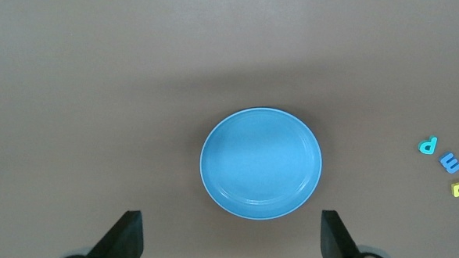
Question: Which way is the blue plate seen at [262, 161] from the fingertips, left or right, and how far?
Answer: 0.027 metres to the right, approximately.

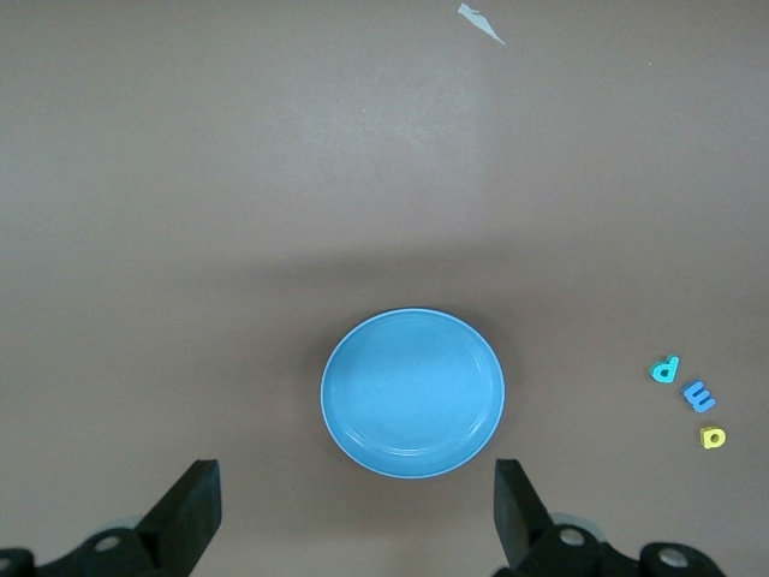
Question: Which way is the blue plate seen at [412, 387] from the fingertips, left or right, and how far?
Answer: 0.037 metres to the right, approximately.

